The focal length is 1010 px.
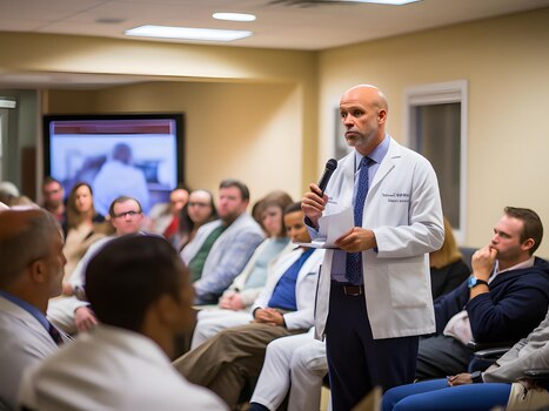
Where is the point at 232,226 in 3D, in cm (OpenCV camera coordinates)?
(-30, 15, 717)

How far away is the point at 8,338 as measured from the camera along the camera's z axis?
2.64 meters

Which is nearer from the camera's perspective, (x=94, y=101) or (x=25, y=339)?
(x=25, y=339)

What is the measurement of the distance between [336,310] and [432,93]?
3516mm

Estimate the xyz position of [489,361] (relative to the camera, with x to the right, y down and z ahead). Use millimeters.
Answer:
(932, 675, 4359)

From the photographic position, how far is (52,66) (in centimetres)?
772

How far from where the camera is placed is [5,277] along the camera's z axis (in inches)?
108

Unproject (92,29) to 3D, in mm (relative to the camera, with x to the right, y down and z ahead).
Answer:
(-1345, -1297, 7427)

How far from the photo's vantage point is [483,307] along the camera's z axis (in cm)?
445

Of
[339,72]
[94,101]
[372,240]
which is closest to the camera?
[372,240]

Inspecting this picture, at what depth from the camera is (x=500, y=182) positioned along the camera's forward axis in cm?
667

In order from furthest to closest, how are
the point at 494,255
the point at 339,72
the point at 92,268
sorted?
the point at 339,72
the point at 494,255
the point at 92,268

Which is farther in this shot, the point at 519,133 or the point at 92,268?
the point at 519,133

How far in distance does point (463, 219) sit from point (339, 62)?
6.55ft

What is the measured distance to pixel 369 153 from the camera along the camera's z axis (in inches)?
164

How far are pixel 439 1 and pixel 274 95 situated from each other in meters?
3.16

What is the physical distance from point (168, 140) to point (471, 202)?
442cm

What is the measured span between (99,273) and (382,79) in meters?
5.99

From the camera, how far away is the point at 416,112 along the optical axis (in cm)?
756

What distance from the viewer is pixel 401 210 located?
4.07 metres

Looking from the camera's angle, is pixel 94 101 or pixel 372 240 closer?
pixel 372 240

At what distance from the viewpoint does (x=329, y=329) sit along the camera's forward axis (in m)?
4.14

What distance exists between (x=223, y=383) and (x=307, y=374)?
657mm
